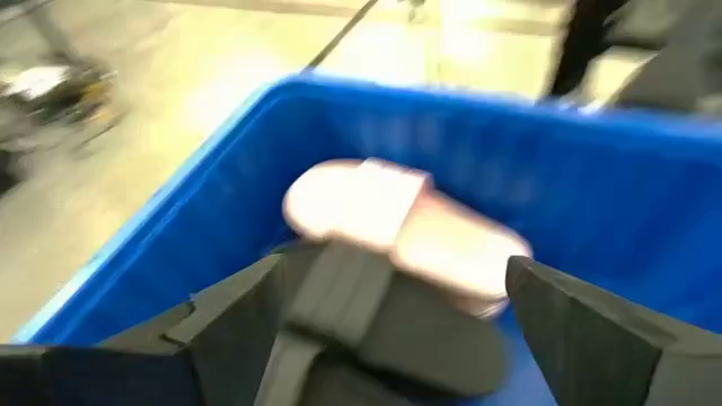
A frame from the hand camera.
Q: Is the black slide at pixel (361,337) to the gripper's left or to its right?
[a] left
[b] right
A: [a]
Q: how far do the fingers have to go forward to get to the black slide at pixel (361,337)
[a] 69 millimetres
[b] 47 millimetres
[c] 102 millimetres
[d] 152 millimetres
A: [d]
Q: What's the forward offset of the pink slide at pixel (384,209) from the fingertips along the tool axis?
[a] 227 millimetres
[b] 68 millimetres
[c] 124 millimetres
A: [a]
